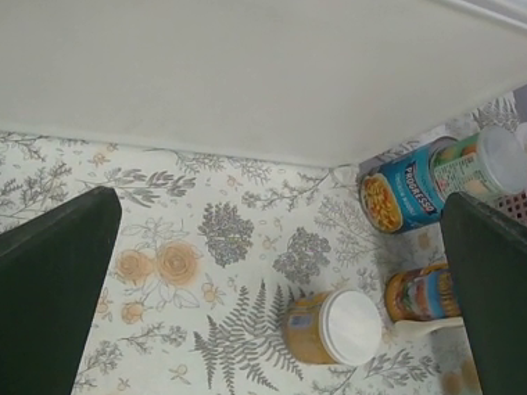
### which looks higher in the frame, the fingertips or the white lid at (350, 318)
the fingertips

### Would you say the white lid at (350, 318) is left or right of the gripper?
right

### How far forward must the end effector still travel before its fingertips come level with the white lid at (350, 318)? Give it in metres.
0.101 metres

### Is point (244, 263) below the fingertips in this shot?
yes

